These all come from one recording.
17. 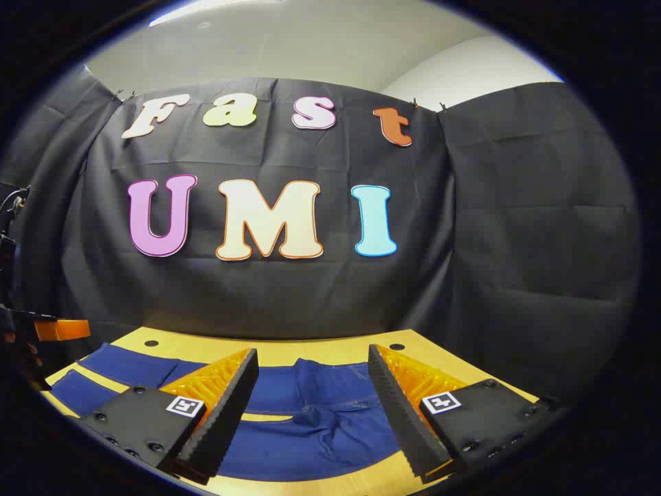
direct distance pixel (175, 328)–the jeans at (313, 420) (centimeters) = 67.6
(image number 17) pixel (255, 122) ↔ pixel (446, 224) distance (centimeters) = 101.5
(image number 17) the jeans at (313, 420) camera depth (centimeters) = 27.7
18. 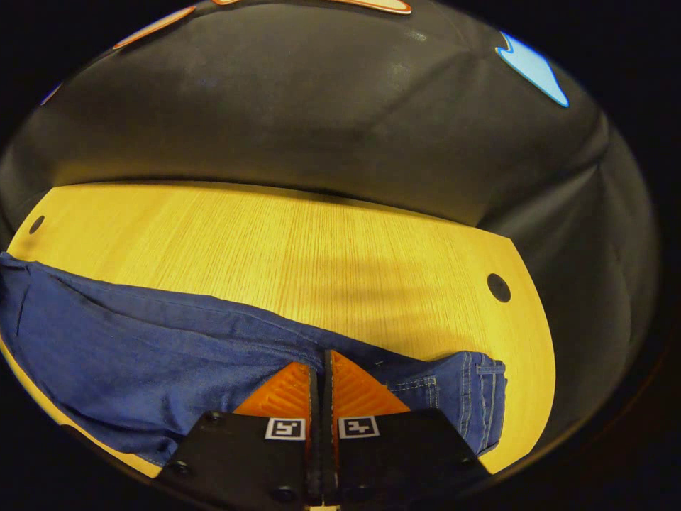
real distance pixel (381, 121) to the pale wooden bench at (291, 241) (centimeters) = 18.0
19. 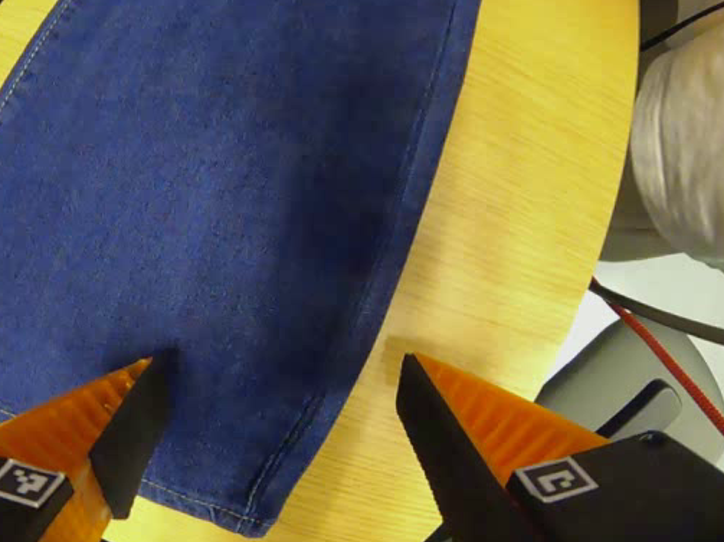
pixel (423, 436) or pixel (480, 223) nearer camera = pixel (423, 436)
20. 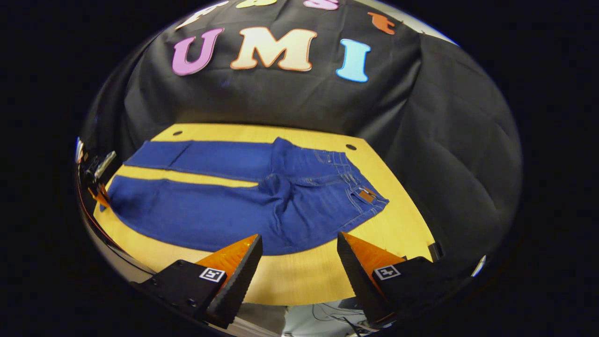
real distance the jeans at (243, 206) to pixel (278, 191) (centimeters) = 8.6
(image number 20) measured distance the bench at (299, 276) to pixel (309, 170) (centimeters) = 31.3
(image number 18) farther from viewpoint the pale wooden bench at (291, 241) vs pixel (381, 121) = pale wooden bench at (291, 241)
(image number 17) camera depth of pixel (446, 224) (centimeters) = 99.2
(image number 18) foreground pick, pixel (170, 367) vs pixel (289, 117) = pixel (170, 367)
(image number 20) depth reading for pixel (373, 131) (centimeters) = 83.0
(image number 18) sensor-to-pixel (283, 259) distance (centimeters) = 23.6
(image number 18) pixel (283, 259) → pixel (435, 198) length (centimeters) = 24.6
